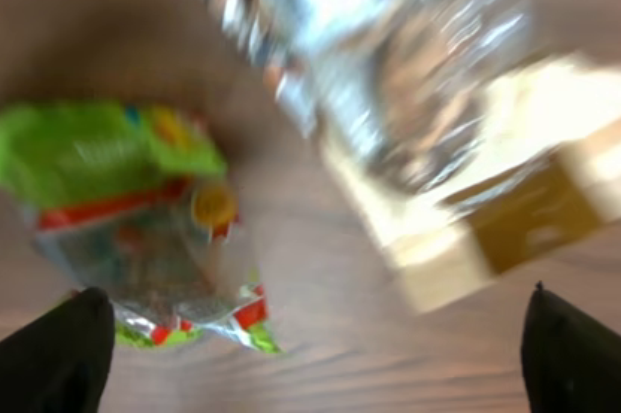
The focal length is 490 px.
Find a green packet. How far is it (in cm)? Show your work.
Position in the image: (69, 154)
Edge pixels: (83, 103), (86, 200)
Span in the image = √((86 − 83)² + (200 − 103)²) = 97 px
Physical span ≈ 4.2 cm
Distance = focal length × physical span ÷ span in the image = 490 × 4.2 ÷ 97 = 21.2 cm
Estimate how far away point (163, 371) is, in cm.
30.1
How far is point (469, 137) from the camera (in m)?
0.232
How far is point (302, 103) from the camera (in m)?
0.259
